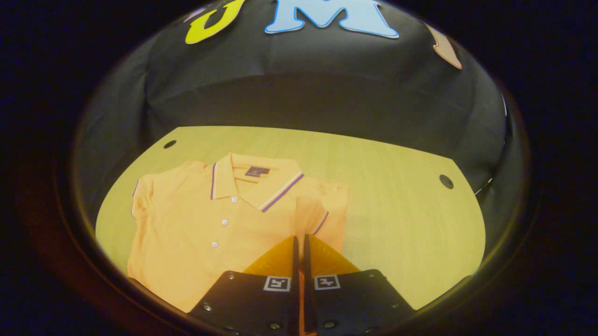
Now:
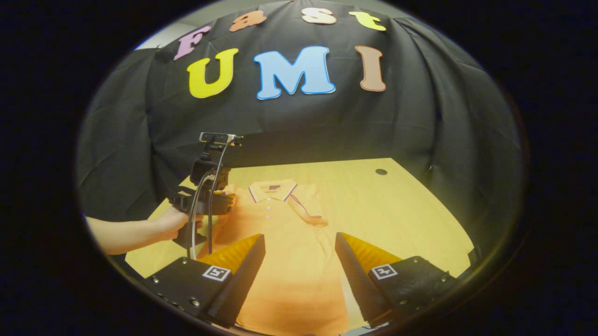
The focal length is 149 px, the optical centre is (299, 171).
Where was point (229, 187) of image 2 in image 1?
[193, 163]
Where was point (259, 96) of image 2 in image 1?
[269, 29]
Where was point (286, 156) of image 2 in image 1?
[300, 120]
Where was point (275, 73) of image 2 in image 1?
[299, 6]
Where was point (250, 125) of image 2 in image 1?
[247, 66]
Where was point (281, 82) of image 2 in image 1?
[305, 13]
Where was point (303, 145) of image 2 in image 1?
[333, 105]
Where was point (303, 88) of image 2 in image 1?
[343, 23]
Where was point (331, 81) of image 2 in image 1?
[391, 27]
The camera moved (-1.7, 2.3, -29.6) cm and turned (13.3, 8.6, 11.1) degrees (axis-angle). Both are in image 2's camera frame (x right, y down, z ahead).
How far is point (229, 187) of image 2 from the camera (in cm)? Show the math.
Match in image 1: (193, 163)
Lens distortion: too large to triangulate
Depth ≈ 54.0 cm
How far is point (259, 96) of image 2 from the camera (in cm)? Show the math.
Match in image 1: (269, 29)
Lens distortion: too large to triangulate
Depth ≈ 57.7 cm
